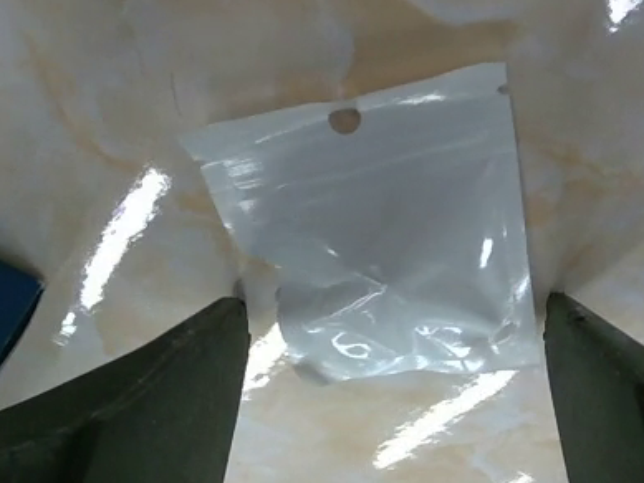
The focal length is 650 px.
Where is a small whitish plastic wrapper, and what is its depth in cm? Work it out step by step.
Pixel: (378, 199)
Opposite edges: (255, 256), (521, 212)
Size in the image = √((521 − 255)² + (256 − 212)²) = 270 px
True size ≈ 5.8 cm
Distance from the camera = focal length × true size ÷ size in the image = 650 × 5.8 ÷ 270 = 14.0 cm
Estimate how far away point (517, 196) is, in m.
0.130
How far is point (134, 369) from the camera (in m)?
0.099
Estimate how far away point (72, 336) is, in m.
0.162
